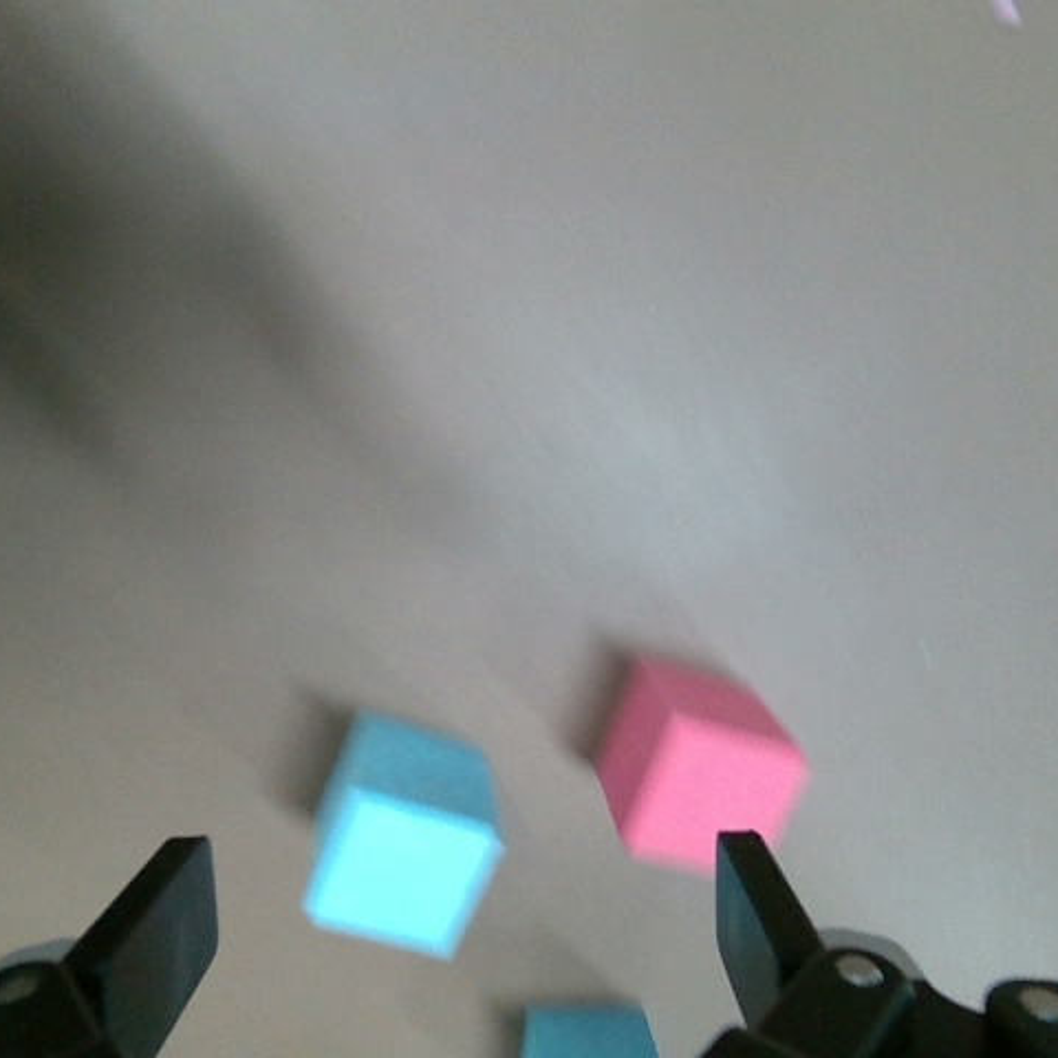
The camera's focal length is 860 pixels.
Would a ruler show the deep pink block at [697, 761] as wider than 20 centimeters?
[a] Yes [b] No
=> b
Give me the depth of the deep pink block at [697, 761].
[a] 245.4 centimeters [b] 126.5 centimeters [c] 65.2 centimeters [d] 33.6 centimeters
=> d
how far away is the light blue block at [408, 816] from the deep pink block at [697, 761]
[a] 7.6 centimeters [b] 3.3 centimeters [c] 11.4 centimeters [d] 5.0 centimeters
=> c
